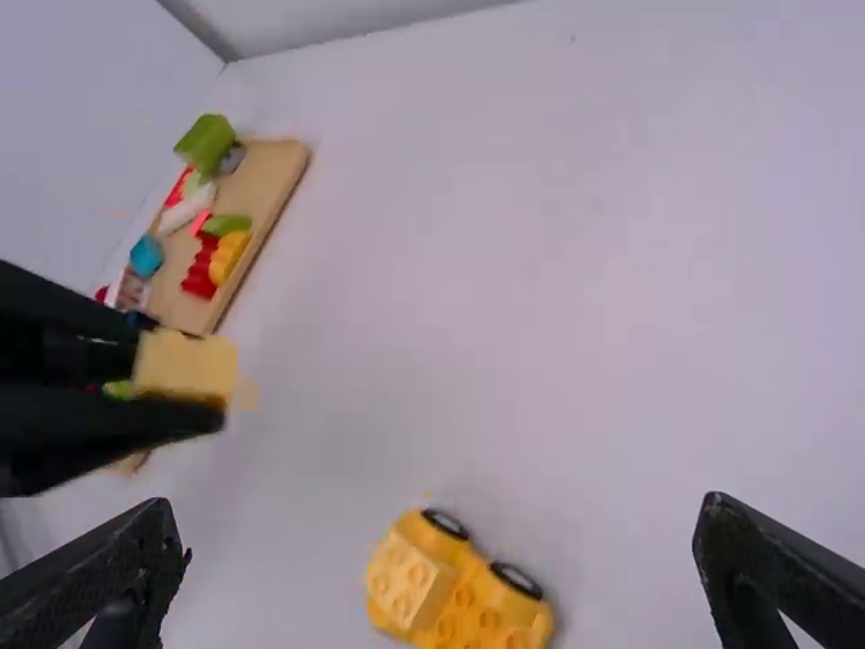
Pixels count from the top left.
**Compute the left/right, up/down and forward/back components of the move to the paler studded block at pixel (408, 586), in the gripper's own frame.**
You'd move 0.013 meters left, 0.140 meters down and 0.098 meters forward.

